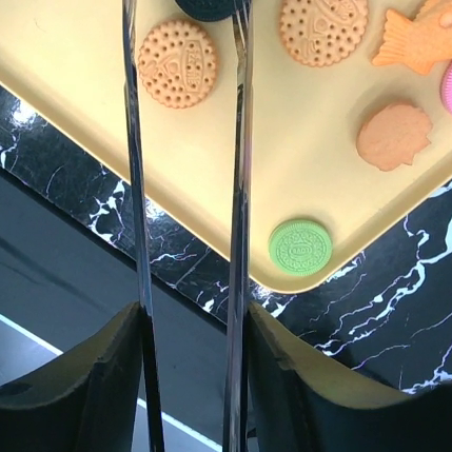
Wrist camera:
<question>would 27 cm of forward travel leave the gripper short of the orange fish-shaped cookie at <448, 26>
Yes or no?</question>
<answer>No.</answer>
<question>What distance is the tan cookie at <178, 55> from the camera at? (Unit: centimetres) Use a full sentence.</question>
<answer>The tan cookie at <178, 55> lies at roughly 23.8 cm from the camera.</answer>
<question>How far does the TCP still need to travel forward to reach the level of the tray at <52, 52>? (Unit: centimetres) Use a full sentence.</question>
<answer>The forward distance from the fingertips along the approach axis to the tray is 17.9 cm.</answer>
<question>Is the gripper more to the left than the tray is? Yes or no?</question>
<answer>No.</answer>
<question>left shift needed to align gripper with the orange fish-shaped cookie at <448, 26>? Yes or no?</question>
<answer>No.</answer>
<question>L/R offset to the tan cookie at <178, 55> from the tips? (Unit: centimetres) Use a full sentence.</question>
<answer>The side offset from the fingertips to the tan cookie at <178, 55> works out to 0.9 cm left.</answer>
